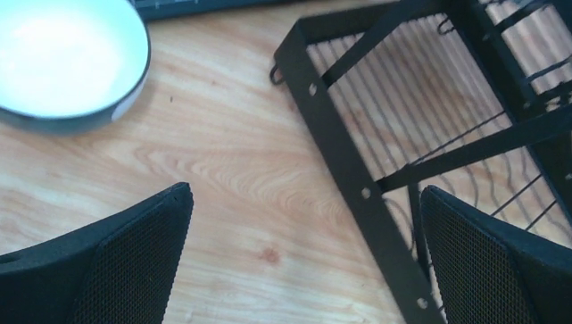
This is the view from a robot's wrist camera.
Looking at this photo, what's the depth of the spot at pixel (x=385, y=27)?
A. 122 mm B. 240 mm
B. 240 mm
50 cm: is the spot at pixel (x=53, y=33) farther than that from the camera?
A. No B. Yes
A. No
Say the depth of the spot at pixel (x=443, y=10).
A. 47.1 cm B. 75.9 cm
A. 47.1 cm
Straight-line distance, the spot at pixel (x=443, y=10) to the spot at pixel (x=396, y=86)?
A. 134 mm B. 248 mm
A. 134 mm
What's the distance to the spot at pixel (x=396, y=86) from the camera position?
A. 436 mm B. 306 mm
A. 436 mm
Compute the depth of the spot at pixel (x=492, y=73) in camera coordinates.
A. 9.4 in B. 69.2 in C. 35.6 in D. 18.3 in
D. 18.3 in
